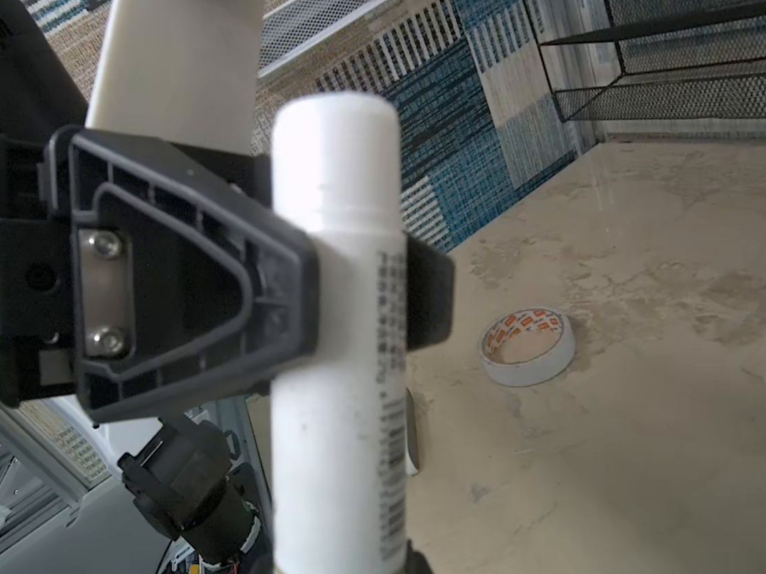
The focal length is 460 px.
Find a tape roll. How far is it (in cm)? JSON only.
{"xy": [526, 371], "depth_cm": 44.3}
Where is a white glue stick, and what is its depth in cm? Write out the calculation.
Location: (339, 397)
Endpoints: (271, 390), (404, 390)
Apparent size = 404 − 271 = 133 px
True size ≈ 2.3 cm
Depth = focal length × true size / apparent size = 460 × 2.3 / 133 = 8.0 cm
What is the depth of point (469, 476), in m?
0.41
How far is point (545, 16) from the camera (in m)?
0.71
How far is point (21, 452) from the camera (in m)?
0.67
